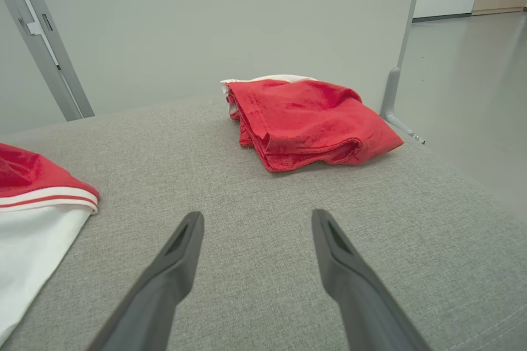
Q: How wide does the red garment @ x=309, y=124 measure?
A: 14.6 cm.
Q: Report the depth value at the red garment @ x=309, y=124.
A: 27.1 cm.
